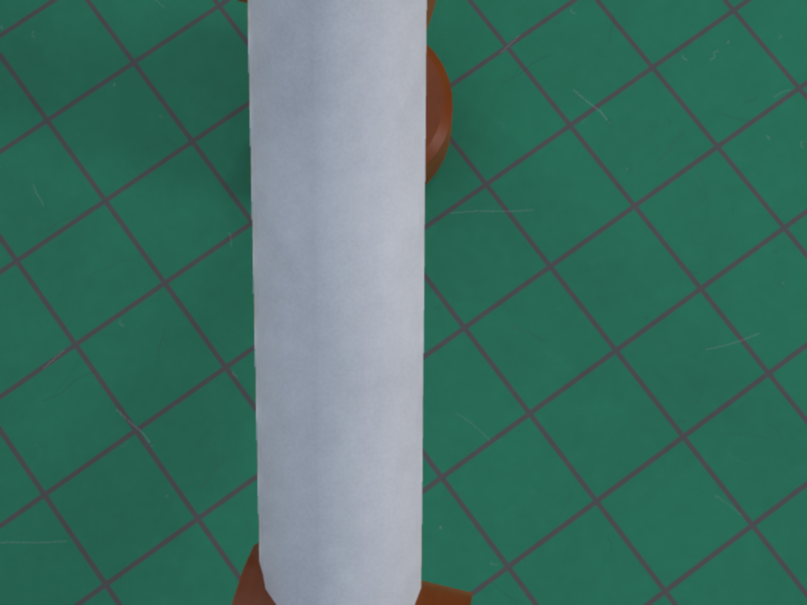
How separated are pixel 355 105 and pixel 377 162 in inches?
0.65

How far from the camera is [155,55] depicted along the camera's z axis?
801mm

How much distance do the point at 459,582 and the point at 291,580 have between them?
260 mm

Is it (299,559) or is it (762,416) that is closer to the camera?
(299,559)

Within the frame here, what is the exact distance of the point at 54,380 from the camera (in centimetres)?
76.4

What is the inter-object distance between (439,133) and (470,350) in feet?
0.31

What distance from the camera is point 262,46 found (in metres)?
0.45

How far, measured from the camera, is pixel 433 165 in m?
0.77

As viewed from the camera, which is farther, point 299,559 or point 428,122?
point 428,122

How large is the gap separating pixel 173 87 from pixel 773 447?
0.31 m

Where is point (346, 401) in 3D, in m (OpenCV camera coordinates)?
(-0.015, 0.026, 0.471)

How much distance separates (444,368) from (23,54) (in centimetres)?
23.8

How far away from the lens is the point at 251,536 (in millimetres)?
747

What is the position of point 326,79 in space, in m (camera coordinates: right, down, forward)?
(-0.019, -0.056, 0.444)

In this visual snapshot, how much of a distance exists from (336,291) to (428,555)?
30.5 cm

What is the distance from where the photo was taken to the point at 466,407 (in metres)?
0.76

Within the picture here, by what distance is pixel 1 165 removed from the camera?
0.79m

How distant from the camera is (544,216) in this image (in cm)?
78.1

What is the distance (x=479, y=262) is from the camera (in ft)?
2.55

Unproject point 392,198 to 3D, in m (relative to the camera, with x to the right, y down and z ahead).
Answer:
(-0.003, -0.027, 0.459)
